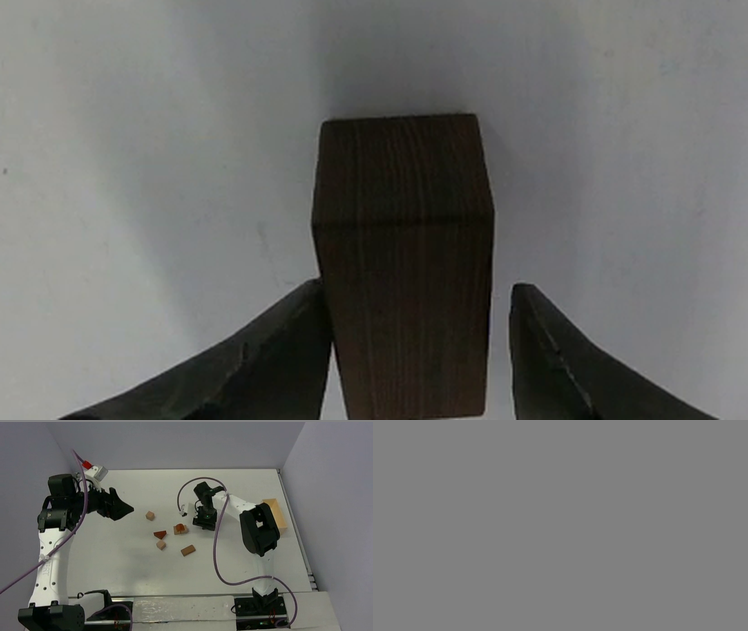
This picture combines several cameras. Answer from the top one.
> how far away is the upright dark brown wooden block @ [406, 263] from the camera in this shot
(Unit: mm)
Roughly 118 millimetres.
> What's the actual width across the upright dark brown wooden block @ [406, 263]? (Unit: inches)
Looks like 1.1 inches.
